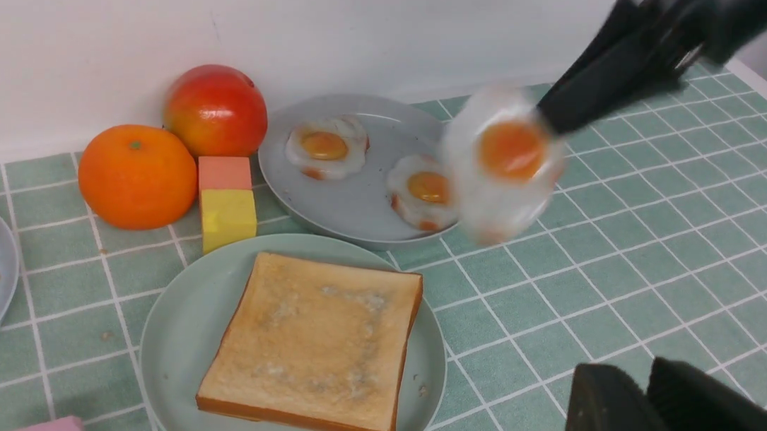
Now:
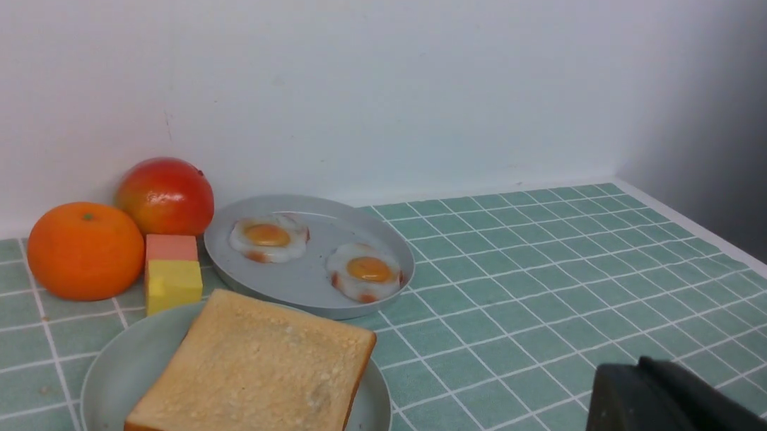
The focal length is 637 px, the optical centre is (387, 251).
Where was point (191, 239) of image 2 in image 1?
[244, 160]
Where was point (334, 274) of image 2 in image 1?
[394, 194]
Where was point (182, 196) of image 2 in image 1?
[232, 114]
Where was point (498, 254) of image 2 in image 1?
[574, 160]
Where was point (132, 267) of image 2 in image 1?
[185, 198]
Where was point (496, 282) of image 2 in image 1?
[569, 199]
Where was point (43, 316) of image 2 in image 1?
[100, 248]
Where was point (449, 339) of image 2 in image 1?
[512, 272]
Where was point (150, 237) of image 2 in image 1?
[202, 160]
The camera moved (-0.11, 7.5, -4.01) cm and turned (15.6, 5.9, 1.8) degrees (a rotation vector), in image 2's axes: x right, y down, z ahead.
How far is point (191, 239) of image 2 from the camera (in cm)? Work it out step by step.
Same point in image 1: (244, 160)
Lens distortion: small
With the camera's turn undone = (244, 160) rotated by (-15.6, -5.9, -1.8) degrees = (173, 340)
Disparity in y = 340 − 239 = 101 px
Pixels from centre = 340 − 251 = 89 px
Depth = (focal length × move down − pixels from centre × move ahead) / disparity = (637 × 7.5 − 89 × (-4.01)) / 101 = (4777.5 − (-356.89)) / 101 = 5134.39 / 101 = 50.8 cm
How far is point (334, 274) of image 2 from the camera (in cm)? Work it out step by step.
Same point in image 1: (394, 194)
Lens distortion: small
With the camera's turn undone = (394, 194) rotated by (-15.6, -5.9, -1.8) degrees = (328, 370)
Disparity in y = 370 − 274 = 96 px
Pixels from centre = 370 − 251 = 119 px
Depth = (focal length × move down − pixels from centre × move ahead) / disparity = (637 × 7.5 − 119 × (-4.01)) / 96 = (4777.5 − (-477.19)) / 96 = 5254.69 / 96 = 54.7 cm
